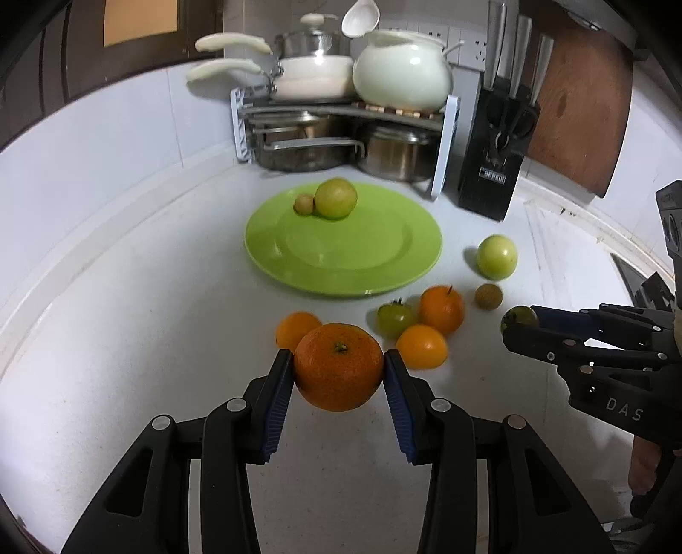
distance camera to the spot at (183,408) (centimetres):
15.3
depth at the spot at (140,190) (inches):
12.3
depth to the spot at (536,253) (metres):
0.296
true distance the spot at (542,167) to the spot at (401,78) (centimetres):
35.8
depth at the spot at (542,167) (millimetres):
372
